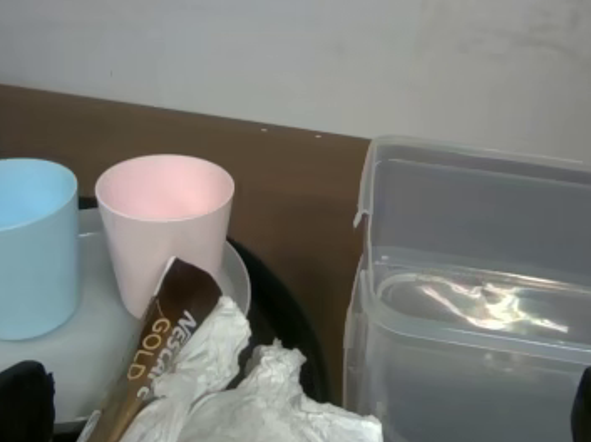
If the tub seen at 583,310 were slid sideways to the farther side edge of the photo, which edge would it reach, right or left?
Left.
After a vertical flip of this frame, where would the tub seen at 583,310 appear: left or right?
Right.
